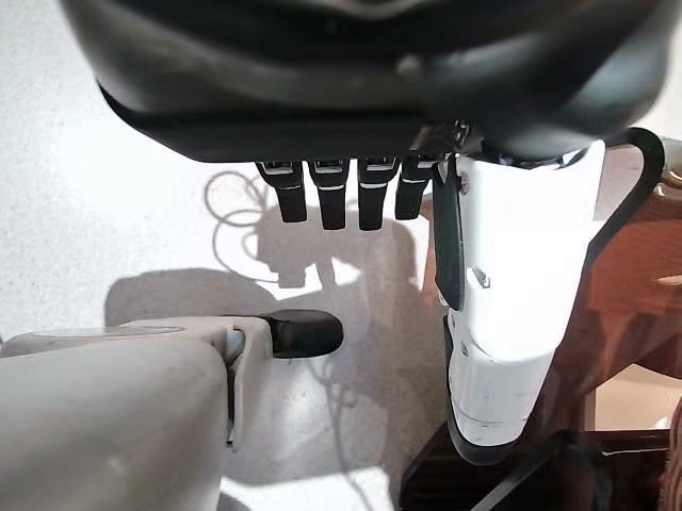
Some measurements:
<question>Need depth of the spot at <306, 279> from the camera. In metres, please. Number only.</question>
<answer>0.478</answer>
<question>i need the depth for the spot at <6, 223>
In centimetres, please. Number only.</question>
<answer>42.9</answer>
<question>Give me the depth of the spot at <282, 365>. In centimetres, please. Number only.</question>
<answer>45.5</answer>
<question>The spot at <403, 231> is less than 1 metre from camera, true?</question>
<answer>yes</answer>
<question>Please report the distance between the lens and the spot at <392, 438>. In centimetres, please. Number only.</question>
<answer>47.1</answer>
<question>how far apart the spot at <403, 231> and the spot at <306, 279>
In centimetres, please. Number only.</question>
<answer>16.4</answer>
